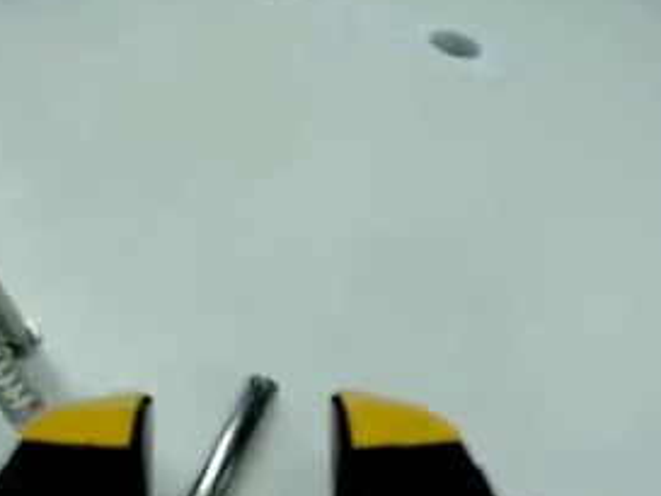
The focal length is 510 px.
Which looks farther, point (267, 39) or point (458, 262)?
point (267, 39)

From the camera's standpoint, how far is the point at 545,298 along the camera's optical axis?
0.696 ft

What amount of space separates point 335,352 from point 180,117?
160mm

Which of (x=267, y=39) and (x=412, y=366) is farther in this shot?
(x=267, y=39)

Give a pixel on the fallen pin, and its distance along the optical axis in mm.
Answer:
(219, 463), 147 mm

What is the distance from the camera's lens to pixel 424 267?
218 mm

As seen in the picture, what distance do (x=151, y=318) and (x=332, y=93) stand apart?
0.176m

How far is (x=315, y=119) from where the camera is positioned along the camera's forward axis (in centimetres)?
27.7

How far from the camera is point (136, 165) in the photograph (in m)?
0.238

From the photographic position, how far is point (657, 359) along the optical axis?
0.639ft

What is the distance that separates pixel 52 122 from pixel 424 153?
0.211m

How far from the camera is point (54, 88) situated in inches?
10.83

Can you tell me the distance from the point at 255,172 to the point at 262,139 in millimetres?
27

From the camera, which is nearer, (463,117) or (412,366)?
(412,366)

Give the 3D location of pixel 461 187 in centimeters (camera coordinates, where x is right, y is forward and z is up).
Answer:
(6.7, 25.2, 2.9)

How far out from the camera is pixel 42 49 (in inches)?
12.02

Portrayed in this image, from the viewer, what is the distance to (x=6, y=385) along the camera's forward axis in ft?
0.508

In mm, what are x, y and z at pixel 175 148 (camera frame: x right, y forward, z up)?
(-79, 249, 50)
